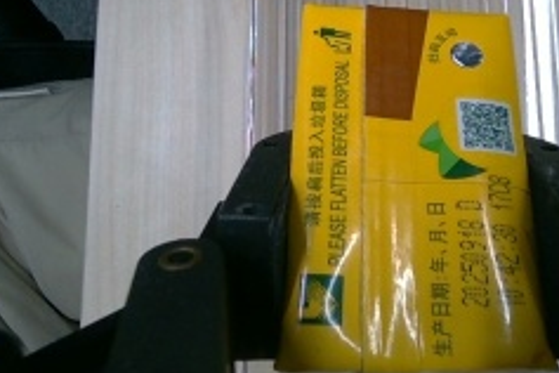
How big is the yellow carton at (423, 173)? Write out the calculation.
Actual size ≈ 5.5 cm
Opposite edges: (414, 371), (431, 13)
Size in the image = √((431 − 414)² + (371 − 13)²) = 358 px
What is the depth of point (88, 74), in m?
0.422
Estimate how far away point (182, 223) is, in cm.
23.1
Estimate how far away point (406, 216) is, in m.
0.072
